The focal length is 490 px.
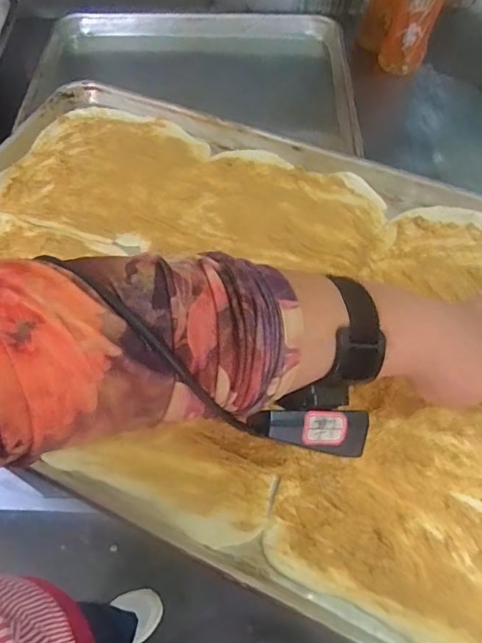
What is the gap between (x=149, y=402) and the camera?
0.810 feet

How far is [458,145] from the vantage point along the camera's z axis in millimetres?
767

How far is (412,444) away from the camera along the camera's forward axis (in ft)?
1.275

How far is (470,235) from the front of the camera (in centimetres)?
50.1

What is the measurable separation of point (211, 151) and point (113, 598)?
1011 millimetres

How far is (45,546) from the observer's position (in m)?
1.097

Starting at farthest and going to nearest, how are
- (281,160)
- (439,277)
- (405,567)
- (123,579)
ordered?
1. (123,579)
2. (281,160)
3. (439,277)
4. (405,567)

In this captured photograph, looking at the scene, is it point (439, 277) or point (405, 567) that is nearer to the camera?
point (405, 567)

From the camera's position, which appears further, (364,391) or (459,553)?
(364,391)

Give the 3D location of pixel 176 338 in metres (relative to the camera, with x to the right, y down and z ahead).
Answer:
(-0.032, 0.009, 0.232)

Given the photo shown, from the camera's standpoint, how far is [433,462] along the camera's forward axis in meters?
0.382

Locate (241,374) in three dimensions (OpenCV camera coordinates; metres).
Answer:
(-0.001, 0.027, 0.247)

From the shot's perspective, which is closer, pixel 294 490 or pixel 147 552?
pixel 294 490

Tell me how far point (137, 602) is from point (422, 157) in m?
1.050

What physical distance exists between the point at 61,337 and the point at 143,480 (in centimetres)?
19.3

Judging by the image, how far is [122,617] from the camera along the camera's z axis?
1.013 m

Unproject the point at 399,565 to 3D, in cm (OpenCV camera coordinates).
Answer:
(10.5, 16.7, 34.7)

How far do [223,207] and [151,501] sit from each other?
29.2cm

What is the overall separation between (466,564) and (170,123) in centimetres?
49.7

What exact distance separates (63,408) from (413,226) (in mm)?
403

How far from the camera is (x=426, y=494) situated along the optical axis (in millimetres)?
371

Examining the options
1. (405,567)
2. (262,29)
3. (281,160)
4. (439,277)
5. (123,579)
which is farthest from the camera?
(123,579)

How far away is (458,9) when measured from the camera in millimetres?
1007
